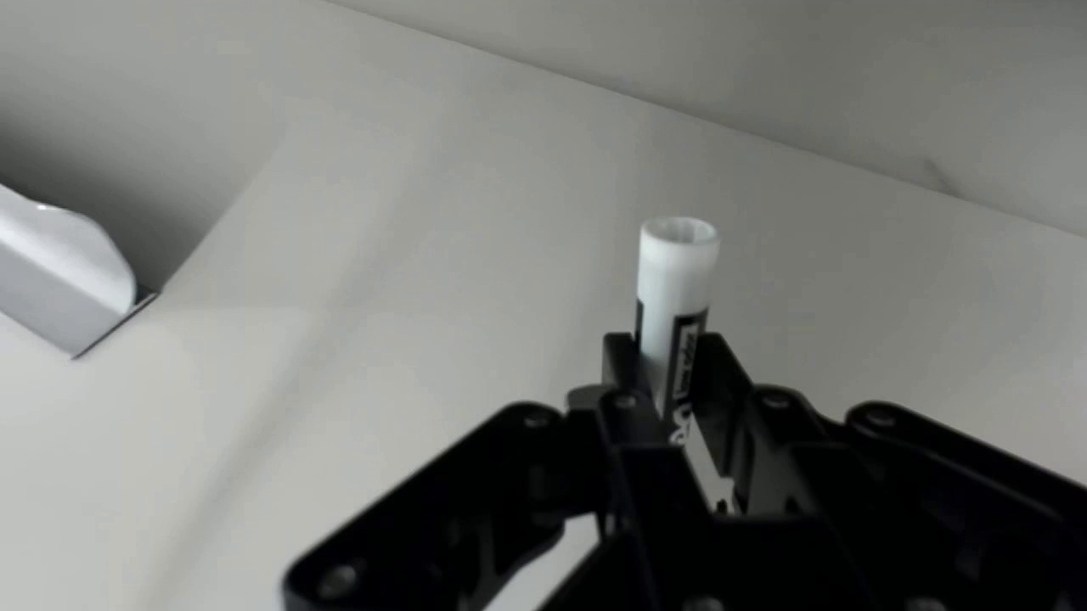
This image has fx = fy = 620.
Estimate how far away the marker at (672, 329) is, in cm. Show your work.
Physical span ~ 1.6 cm
Endpoints: (636, 327), (702, 332)
Apparent span = sqrt((702 - 636)**2 + (332 - 327)**2) = 66 px
Distance from the camera = focal length * physical span / apparent span = 620 * 1.6 / 66 = 15.0 cm
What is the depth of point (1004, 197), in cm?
36.9
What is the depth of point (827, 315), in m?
0.284
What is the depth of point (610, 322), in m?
0.273
